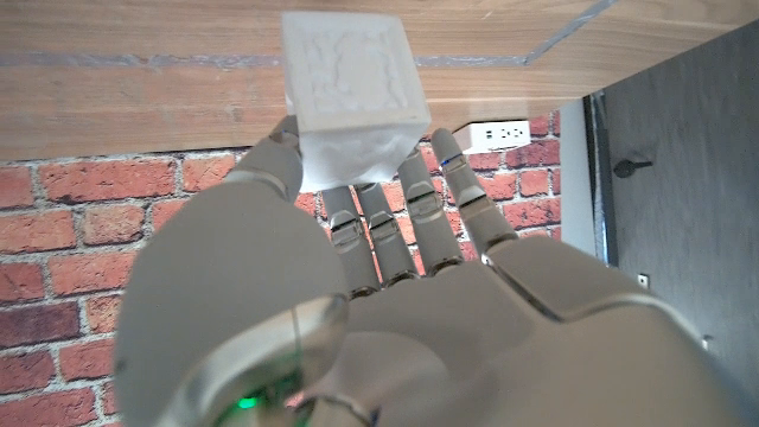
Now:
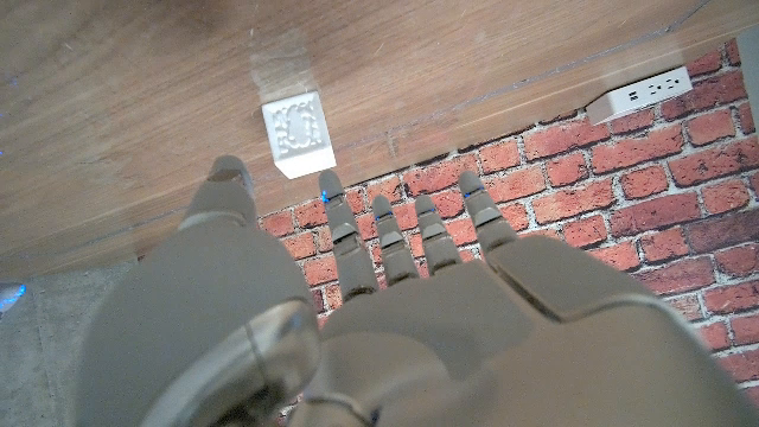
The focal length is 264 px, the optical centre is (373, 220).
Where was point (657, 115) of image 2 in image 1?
[502, 161]
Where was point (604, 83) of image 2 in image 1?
[469, 110]
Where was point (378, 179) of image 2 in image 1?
[204, 154]
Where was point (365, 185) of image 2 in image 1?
[181, 157]
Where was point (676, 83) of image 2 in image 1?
[520, 134]
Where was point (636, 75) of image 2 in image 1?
[493, 113]
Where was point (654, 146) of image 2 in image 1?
[496, 188]
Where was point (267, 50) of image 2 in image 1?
out of view
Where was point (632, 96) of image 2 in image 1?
[488, 135]
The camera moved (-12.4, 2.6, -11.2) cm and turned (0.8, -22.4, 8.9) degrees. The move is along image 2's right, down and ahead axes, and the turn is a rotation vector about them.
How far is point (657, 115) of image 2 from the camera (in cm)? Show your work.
Match in image 1: (502, 161)
Lens distortion: small, but non-square pixels can throw off triangulation
Estimated depth ≈ 57.9 cm
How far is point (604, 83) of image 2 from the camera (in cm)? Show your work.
Match in image 1: (469, 110)
Lens distortion: small, but non-square pixels can throw off triangulation
Estimated depth ≈ 47.0 cm
